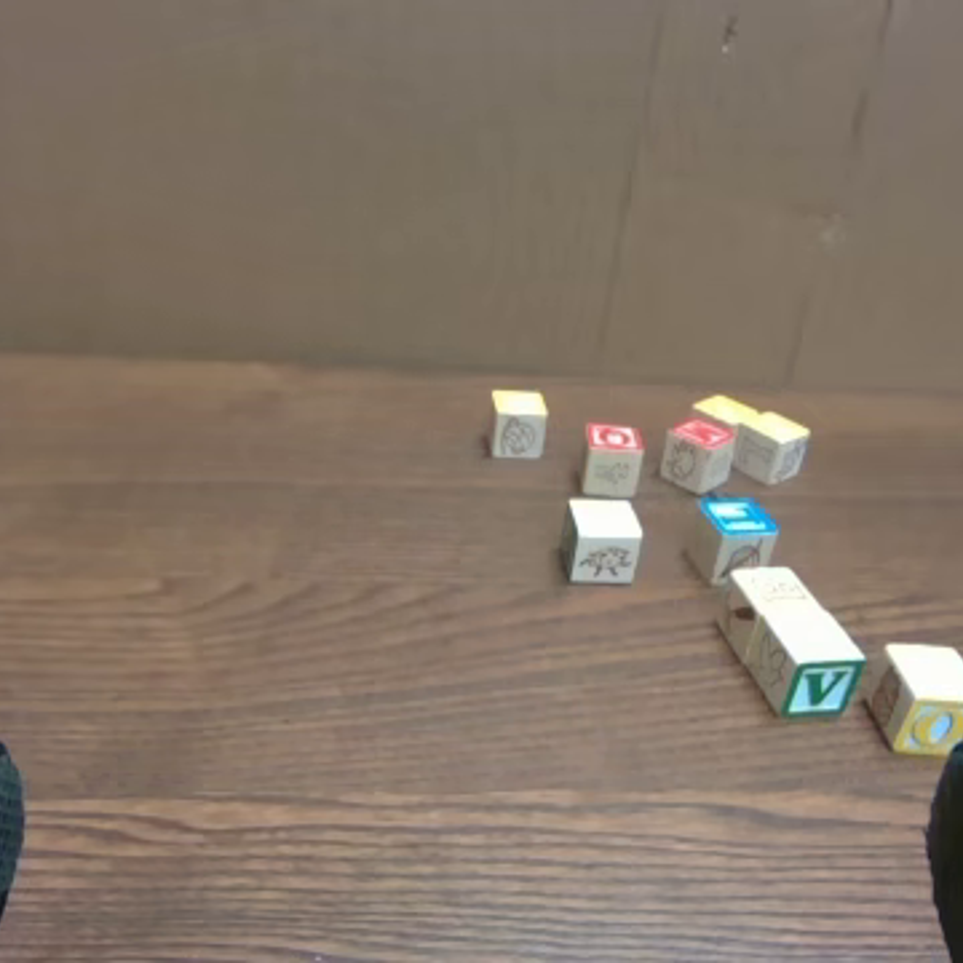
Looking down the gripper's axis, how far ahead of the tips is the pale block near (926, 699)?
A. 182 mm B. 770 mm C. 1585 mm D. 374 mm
A

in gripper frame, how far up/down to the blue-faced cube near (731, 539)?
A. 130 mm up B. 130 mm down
B

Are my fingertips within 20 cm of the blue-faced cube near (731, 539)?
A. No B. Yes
A

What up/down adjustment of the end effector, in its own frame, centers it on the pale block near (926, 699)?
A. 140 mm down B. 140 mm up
A

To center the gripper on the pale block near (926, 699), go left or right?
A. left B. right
B

